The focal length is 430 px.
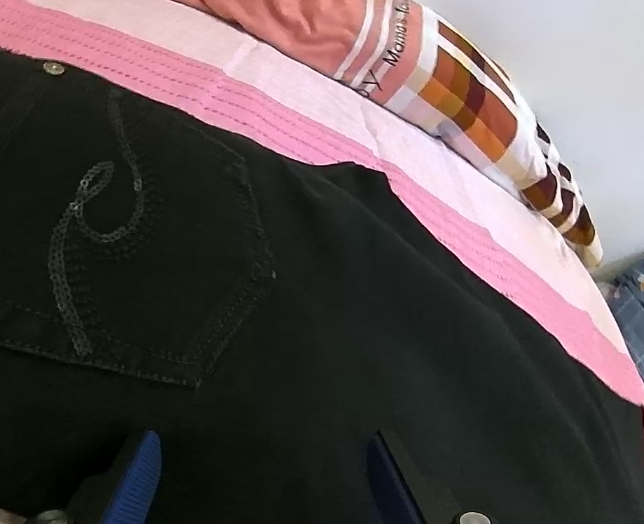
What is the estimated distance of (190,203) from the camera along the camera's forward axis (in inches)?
6.55

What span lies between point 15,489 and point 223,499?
0.063 metres

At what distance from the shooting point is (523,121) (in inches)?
23.37

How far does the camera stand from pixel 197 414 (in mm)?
125

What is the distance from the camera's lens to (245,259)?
170mm

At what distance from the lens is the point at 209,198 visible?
175mm

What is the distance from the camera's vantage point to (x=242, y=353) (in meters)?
0.147

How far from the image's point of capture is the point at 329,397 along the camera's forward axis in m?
0.160

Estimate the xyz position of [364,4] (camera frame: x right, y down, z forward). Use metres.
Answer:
(0.061, -0.317, 0.463)

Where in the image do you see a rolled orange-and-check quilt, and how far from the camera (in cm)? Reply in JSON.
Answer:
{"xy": [329, 17], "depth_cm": 44.7}

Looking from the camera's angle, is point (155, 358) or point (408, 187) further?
point (408, 187)

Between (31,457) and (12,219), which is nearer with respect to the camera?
(31,457)

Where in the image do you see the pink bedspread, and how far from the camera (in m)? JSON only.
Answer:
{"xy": [435, 179], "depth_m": 0.452}

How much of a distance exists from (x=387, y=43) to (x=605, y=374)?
48.5cm

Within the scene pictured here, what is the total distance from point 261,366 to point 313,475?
43 millimetres

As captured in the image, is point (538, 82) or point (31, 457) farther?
point (538, 82)

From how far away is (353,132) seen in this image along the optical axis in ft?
1.303

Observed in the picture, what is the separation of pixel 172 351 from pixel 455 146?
539 millimetres

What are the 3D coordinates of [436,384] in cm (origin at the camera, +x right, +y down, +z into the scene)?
(5.8, 5.8, 20.3)
